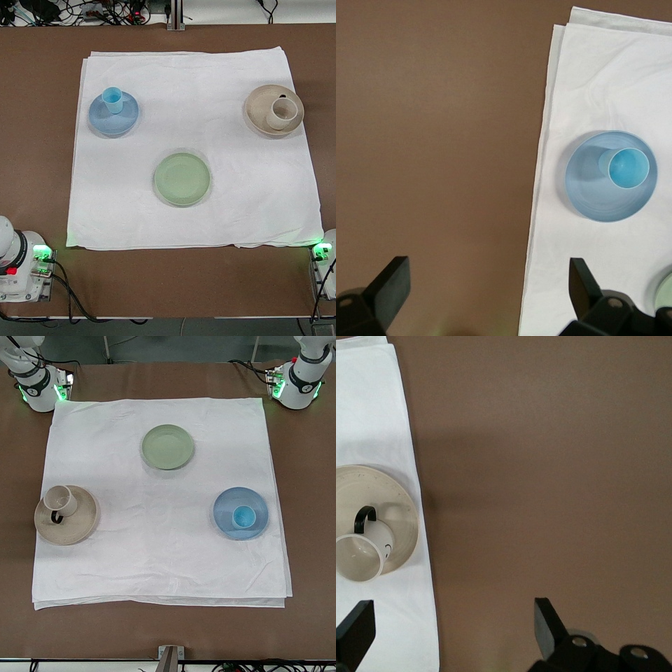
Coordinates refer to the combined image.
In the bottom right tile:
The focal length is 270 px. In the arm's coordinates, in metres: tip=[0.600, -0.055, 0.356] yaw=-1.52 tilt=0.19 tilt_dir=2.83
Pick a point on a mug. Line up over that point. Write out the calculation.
Mug: at (359, 556)
Spot straight below the gripper: (477, 482)
Gap right in the image ≈ -0.240 m
Gap up in the image ≈ -0.150 m
Image right, in the arm's axes = (cos(yaw), sin(yaw)) = (cos(-1.52), sin(-1.52)) = (0.051, -0.999)
Image up, in the arm's axes = (-sin(yaw), cos(yaw)) = (0.999, 0.051)
Move = gap right · image right + gap up · image up = -0.240 · (0.051, -0.999) + (-0.150) · (0.999, 0.051) = (-0.162, 0.232) m
Target = tip + move = (0.600, -0.055) + (-0.162, 0.232) = (0.438, 0.177) m
Length of the move = √((-0.162)² + 0.232²) = 0.283 m
Lined up before moving (within 0.02 m)? 0.283 ≥ 0.02, so no
